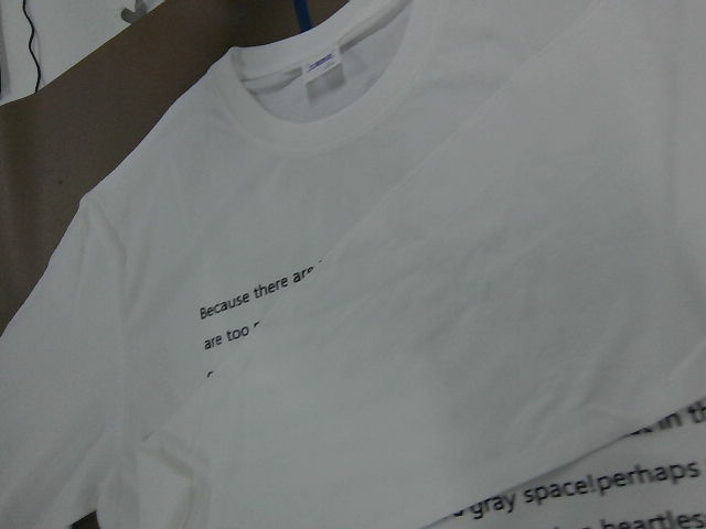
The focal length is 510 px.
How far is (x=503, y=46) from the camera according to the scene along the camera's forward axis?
0.319 metres

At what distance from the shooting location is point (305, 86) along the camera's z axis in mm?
379

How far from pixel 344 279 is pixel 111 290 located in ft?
0.716

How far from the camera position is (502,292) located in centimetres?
29.2

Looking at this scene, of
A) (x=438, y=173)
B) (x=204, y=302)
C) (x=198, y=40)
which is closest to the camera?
(x=438, y=173)

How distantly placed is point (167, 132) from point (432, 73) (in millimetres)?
232

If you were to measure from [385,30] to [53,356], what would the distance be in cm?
38.6

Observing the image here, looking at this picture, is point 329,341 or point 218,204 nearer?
point 329,341

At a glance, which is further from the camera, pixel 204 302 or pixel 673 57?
pixel 204 302

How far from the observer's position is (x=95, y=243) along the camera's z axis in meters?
0.448

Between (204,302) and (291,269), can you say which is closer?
(291,269)

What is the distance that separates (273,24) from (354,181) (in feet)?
0.518

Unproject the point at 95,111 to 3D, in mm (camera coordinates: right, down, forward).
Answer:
(-244, -142, 480)

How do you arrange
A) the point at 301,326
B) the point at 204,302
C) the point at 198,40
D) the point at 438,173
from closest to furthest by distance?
1. the point at 438,173
2. the point at 301,326
3. the point at 204,302
4. the point at 198,40

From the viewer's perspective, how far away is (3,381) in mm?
469

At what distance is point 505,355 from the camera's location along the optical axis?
0.284m

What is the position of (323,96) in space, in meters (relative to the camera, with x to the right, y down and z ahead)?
(-0.022, -0.121, 0.371)

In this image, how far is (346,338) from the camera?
1.077 ft

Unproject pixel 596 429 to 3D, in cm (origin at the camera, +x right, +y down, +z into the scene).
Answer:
(11.9, 8.2, 25.0)

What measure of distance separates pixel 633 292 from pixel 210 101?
1.110 feet

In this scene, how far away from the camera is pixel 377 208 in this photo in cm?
33.7

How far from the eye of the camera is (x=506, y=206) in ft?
0.986

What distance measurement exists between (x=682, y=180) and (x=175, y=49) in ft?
1.315
